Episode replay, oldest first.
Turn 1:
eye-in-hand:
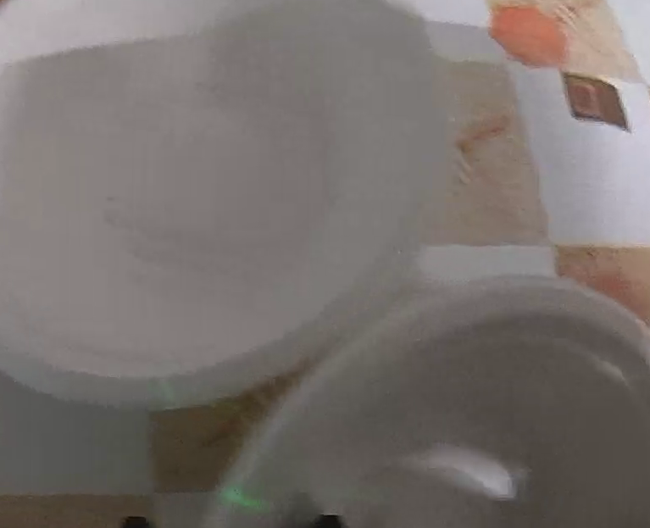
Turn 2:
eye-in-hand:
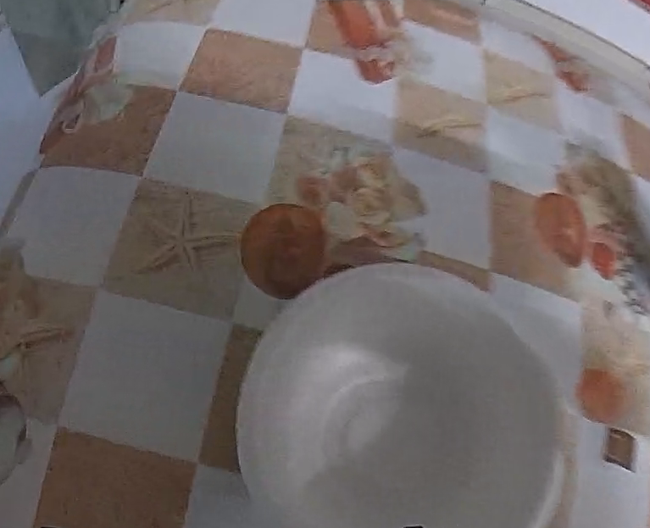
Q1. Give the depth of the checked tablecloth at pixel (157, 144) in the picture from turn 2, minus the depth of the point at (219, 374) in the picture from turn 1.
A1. 13.7cm

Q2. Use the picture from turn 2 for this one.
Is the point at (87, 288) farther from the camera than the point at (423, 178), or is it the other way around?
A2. the point at (423, 178)

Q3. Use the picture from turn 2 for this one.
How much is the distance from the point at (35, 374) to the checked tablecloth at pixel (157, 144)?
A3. around 13.3cm

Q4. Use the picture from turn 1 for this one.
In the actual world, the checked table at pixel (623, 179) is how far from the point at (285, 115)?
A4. around 10.4cm

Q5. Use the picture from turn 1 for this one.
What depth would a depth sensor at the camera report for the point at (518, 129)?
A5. around 14.5cm

